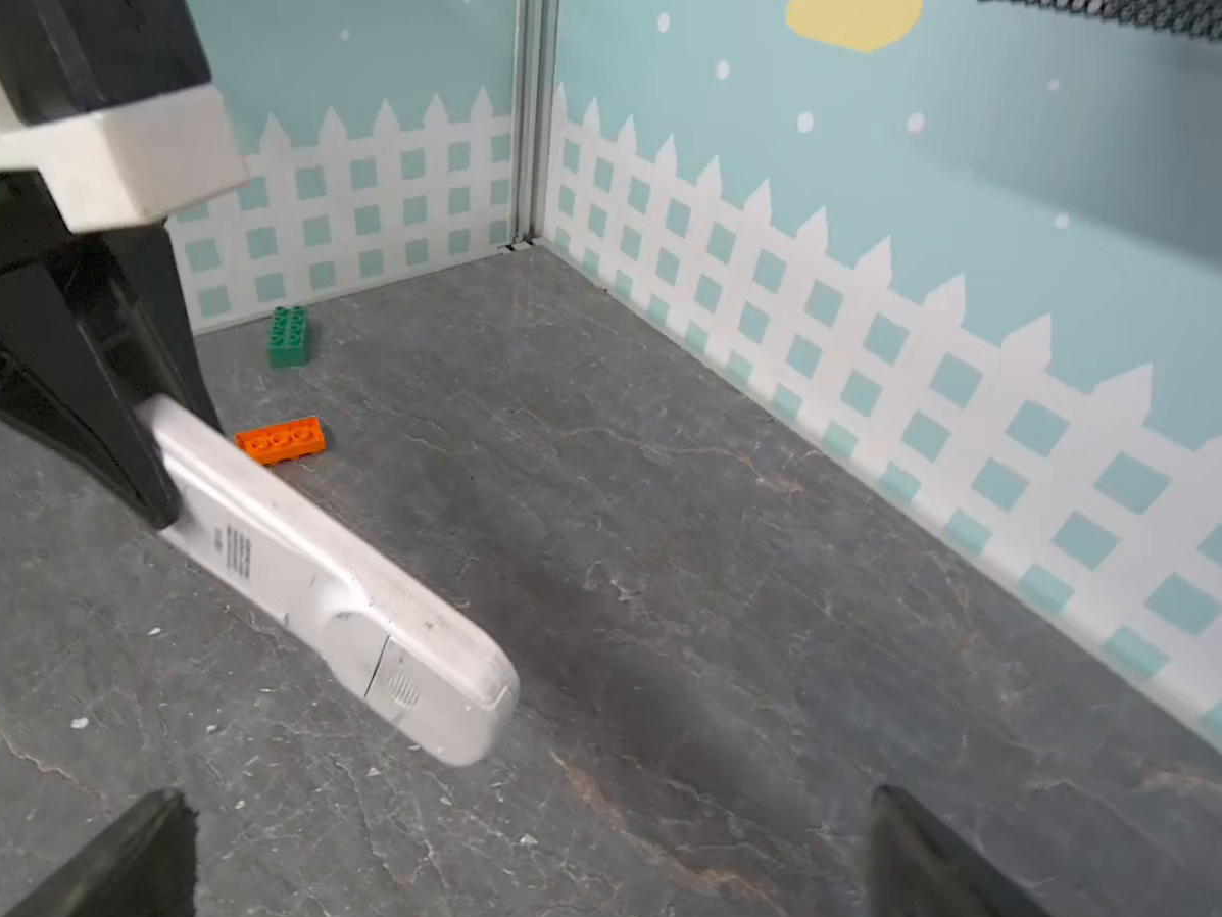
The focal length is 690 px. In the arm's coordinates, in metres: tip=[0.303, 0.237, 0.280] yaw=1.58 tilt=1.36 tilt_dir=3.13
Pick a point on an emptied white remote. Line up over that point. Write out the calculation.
Emptied white remote: at (397, 641)
Where the gripper would land: below the picture
Offset right in the picture: about -0.030 m
Offset up in the picture: about 0.081 m
Picture right, in the arm's axes = (cos(yaw), sin(yaw)) = (cos(1.58), sin(1.58)) = (-0.009, 1.000)
Picture up, in the arm's axes = (-sin(yaw), cos(yaw)) = (-1.000, -0.009)
Move = offset right * picture right + offset up * picture up = -0.030 * (-0.009, 1.000) + 0.081 * (-1.000, -0.009) = (-0.081, -0.031) m
Target = tip + move = (0.303, 0.237) + (-0.081, -0.031) = (0.222, 0.206) m
Distance to move = sqrt((-0.081)^2 + (-0.031)^2) = 0.087 m
Lined up before the move (within 0.02 m)? 0.087 >= 0.02, so no
